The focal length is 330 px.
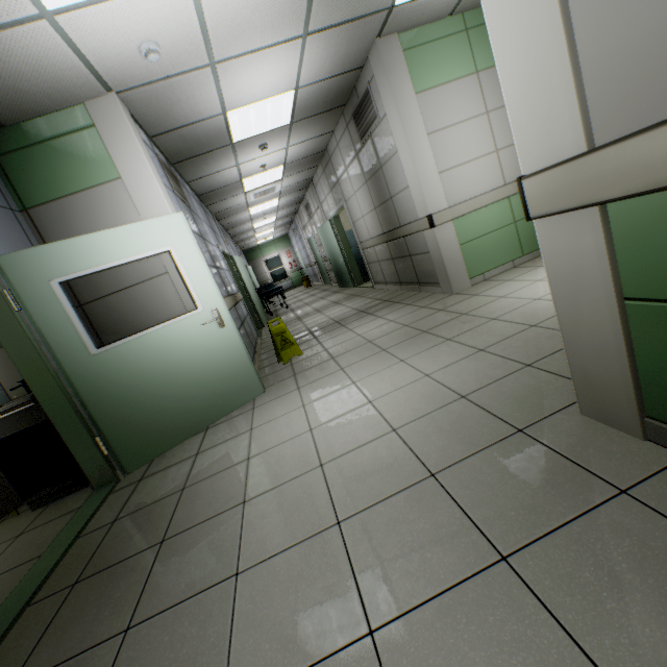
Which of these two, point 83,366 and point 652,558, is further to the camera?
point 83,366

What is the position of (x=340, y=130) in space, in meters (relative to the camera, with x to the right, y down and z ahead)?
(0.13, -3.79, 6.23)

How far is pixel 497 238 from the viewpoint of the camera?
4762 millimetres

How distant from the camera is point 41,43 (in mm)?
2412

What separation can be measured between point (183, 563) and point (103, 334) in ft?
8.94

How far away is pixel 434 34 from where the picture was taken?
417 centimetres

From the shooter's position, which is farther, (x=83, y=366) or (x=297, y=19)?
(x=297, y=19)

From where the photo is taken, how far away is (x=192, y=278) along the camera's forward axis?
130 inches

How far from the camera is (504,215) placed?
473cm

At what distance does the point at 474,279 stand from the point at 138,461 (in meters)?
4.59

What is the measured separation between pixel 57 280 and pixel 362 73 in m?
4.59

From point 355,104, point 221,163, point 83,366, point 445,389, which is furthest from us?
point 221,163

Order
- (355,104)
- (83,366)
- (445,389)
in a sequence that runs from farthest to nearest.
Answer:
(355,104)
(83,366)
(445,389)

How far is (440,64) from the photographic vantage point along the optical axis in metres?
4.23

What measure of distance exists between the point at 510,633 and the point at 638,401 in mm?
978

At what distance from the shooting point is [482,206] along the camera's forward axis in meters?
4.59

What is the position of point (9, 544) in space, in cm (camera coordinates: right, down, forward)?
(-254, 166, 262)

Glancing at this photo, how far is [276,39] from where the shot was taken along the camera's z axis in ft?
10.9

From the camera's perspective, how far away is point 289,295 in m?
17.4

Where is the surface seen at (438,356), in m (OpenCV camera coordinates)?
(0.91, 0.20, 2.90)

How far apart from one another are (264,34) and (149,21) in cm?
108

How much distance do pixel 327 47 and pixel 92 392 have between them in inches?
171

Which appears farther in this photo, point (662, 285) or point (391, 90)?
point (391, 90)
